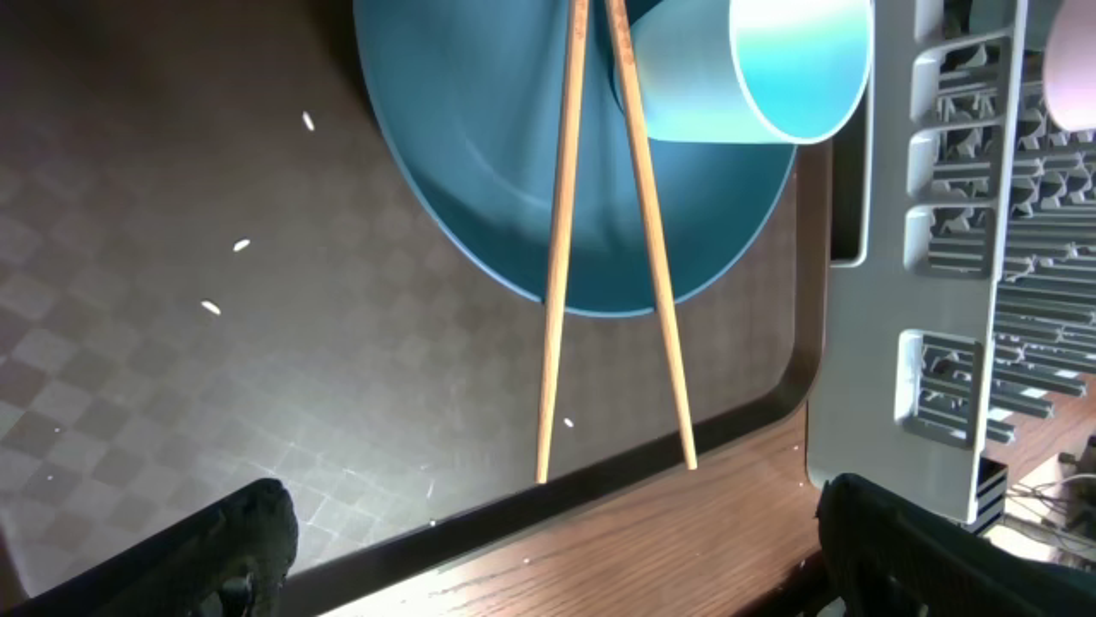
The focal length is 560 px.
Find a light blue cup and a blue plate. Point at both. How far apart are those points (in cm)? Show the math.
Light blue cup: at (756, 65), depth ~ 24.7 cm
Blue plate: at (463, 57), depth ~ 22.3 cm
Gap across the image ~ 12.7 cm
Depth gap = 24.7 - 22.3 = 2.4 cm
Total distance = sqrt(gap across the image**2 + depth gap**2) = sqrt(12.7**2 + 2.4**2) = 12.9 cm
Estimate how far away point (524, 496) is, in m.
0.272
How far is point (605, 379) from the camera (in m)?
0.287
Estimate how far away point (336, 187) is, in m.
0.208
